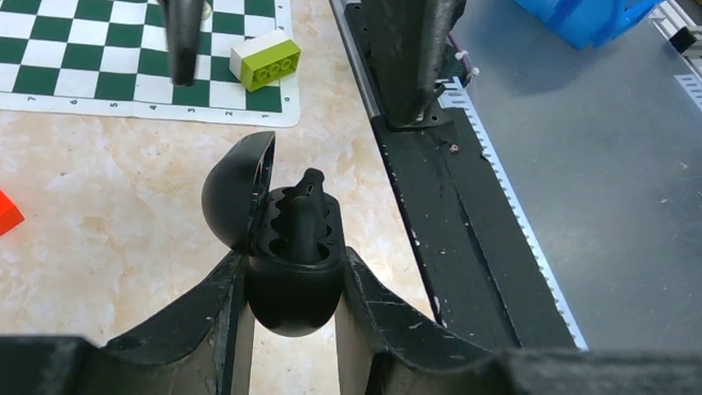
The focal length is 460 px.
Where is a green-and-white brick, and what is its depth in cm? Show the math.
Location: (267, 54)
Edges: (233, 73), (295, 45)
Size in the image = √((295 − 233)² + (73 − 45)²) = 68 px
Physical size ≈ 7.2 cm
Distance from the camera = focal length × physical size ÷ size in the image = 460 × 7.2 ÷ 68 = 48.7 cm
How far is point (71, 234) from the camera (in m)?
0.378
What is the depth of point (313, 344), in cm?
36.8
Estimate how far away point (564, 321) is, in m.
0.412
